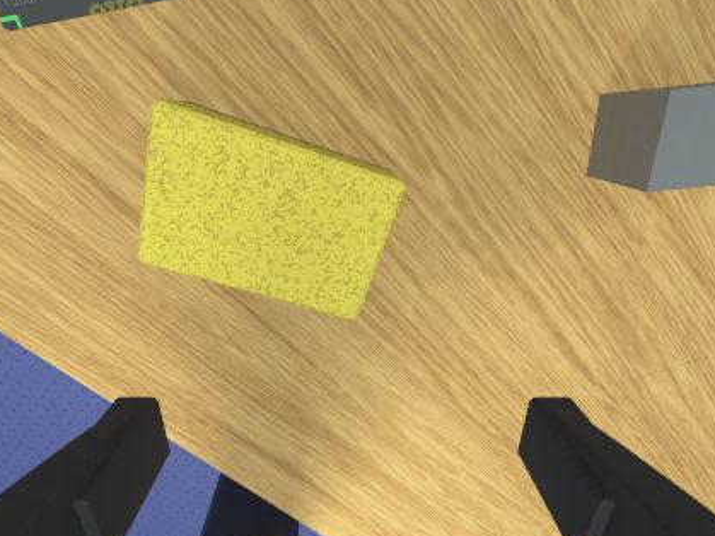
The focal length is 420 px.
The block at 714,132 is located 19.4 centimeters from the end effector's fingertips.
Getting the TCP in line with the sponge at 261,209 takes 3.8 centimeters left and 3.5 centimeters up.
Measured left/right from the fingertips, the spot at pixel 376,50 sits 1.5 centimeters right.
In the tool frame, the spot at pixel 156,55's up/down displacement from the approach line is 9.9 centimeters up.
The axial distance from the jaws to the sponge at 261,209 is 11.2 centimeters.
